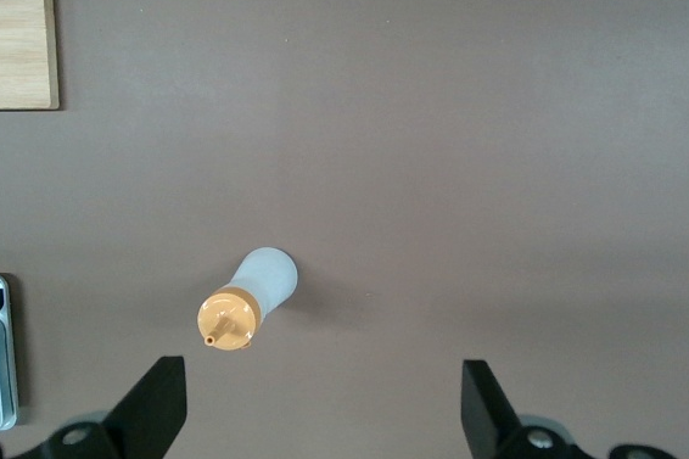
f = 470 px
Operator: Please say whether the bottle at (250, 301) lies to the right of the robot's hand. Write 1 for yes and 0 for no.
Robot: 0
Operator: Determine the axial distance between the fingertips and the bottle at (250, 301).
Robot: 9.9 inches.
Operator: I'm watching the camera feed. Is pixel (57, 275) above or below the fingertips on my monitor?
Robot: Above.
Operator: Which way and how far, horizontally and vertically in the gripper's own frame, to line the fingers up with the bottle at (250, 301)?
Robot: Left by 3.3 inches, down by 2.4 inches.
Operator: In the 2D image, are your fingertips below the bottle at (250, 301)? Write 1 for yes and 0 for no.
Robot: 1.
